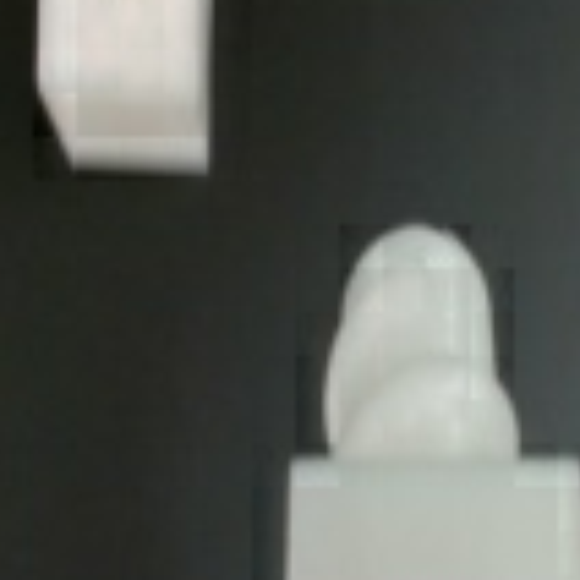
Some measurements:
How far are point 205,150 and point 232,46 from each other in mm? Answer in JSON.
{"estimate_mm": 17}
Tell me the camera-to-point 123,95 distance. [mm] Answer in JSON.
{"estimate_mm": 177}
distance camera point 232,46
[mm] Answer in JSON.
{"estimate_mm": 205}
